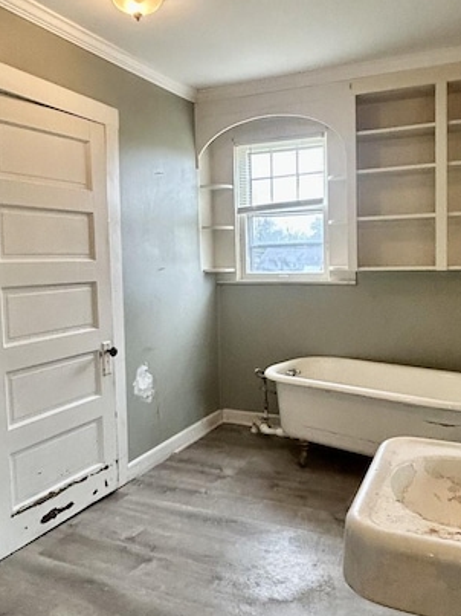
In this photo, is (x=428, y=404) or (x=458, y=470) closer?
(x=458, y=470)

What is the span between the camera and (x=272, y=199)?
3.85m

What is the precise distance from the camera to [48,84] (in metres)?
2.45

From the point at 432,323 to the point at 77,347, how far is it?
7.64 feet

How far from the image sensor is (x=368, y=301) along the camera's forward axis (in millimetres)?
3615

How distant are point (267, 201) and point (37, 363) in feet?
7.08

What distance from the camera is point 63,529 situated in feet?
8.57

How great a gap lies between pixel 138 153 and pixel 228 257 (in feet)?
3.71

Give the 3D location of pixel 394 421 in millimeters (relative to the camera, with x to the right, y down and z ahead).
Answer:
(940, 633, 2878)

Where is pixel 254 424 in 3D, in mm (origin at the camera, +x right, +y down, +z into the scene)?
(190, 885, 3942)

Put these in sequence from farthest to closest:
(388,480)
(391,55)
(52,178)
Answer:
(391,55)
(52,178)
(388,480)

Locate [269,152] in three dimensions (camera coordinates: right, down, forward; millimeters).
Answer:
(307, -1222, 3838)

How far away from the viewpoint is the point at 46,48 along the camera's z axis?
2486mm

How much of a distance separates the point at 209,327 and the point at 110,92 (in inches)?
74.6

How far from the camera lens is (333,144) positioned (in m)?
3.53

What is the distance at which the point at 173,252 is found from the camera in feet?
11.6

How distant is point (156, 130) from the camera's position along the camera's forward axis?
3.32 metres

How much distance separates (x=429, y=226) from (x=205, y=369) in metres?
1.96

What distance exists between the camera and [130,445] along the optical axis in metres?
3.16

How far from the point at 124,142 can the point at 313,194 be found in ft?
4.74

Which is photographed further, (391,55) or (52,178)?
(391,55)

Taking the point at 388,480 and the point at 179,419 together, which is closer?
the point at 388,480

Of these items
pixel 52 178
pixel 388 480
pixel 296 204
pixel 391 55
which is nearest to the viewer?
pixel 388 480
